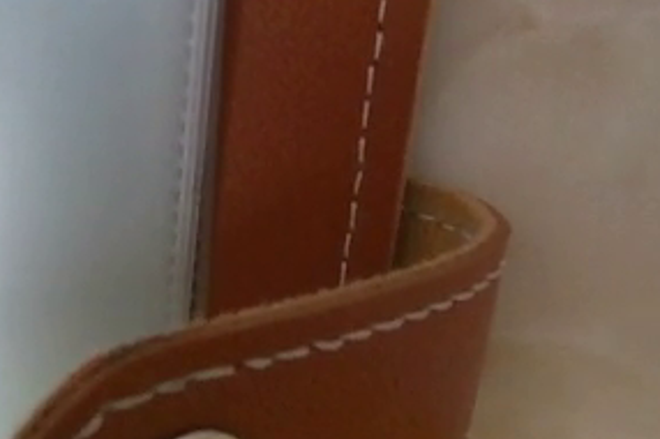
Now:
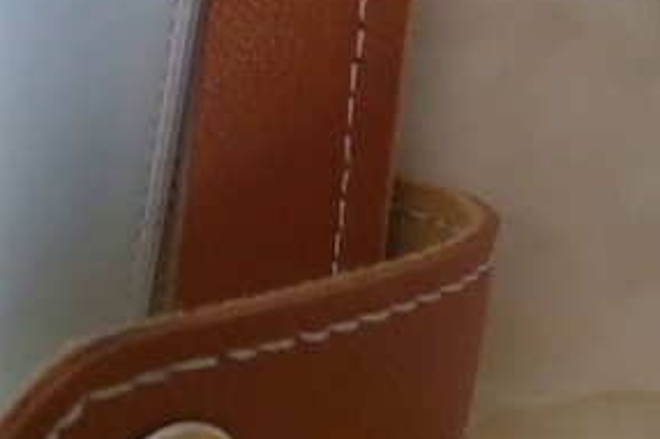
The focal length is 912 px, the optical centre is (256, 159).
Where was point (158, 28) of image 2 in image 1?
moved
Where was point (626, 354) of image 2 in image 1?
out of view
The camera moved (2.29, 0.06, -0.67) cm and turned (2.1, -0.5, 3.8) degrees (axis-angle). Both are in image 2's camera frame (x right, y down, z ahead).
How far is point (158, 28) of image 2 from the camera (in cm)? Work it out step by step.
In image 1: it moved, so can't triangulate
Depth by eye ≈ 7.2 cm
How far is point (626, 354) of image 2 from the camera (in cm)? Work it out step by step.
In image 1: out of view, so can't triangulate
Depth by eye ≈ 8.1 cm
